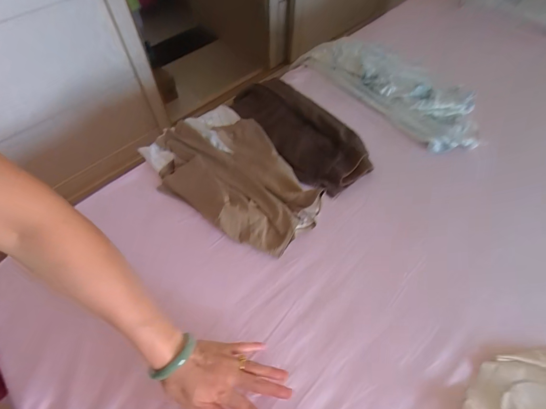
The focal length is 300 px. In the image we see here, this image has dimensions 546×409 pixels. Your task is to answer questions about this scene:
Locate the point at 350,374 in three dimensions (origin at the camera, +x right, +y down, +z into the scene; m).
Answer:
(0.122, 0.266, 0.467)

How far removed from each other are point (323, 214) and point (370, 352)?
0.257 m

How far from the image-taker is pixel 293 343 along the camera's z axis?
487 mm

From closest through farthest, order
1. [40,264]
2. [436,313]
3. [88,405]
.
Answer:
[40,264] → [88,405] → [436,313]

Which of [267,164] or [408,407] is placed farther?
[267,164]

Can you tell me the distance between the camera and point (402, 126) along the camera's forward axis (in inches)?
29.61

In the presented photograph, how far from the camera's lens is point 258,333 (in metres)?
0.489

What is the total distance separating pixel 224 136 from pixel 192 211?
19.8cm

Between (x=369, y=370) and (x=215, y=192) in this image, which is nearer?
(x=369, y=370)

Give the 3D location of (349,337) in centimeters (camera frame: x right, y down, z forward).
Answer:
(12.9, 22.3, 49.9)

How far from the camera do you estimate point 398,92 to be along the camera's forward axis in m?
0.763

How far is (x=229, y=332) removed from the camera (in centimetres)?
49.1

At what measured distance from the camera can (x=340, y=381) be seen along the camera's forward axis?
46.0 centimetres

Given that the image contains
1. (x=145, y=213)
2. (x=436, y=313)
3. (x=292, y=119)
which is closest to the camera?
(x=436, y=313)

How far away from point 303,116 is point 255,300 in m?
0.442

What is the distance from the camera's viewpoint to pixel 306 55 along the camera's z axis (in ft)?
2.968

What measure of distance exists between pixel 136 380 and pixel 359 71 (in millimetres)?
837

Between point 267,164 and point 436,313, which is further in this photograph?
point 267,164

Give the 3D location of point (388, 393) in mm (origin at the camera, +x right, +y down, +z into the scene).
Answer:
(174, 285, 450)

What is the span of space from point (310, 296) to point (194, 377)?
235 mm

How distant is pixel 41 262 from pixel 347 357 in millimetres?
438

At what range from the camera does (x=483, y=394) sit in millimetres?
435

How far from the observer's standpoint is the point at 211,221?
1.913ft
